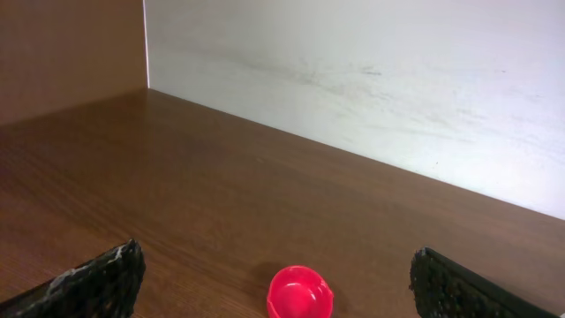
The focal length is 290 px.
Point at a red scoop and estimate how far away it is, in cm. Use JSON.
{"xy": [301, 296], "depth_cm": 27.8}
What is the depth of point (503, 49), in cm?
47.4
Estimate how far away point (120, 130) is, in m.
0.508
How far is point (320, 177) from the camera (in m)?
0.504
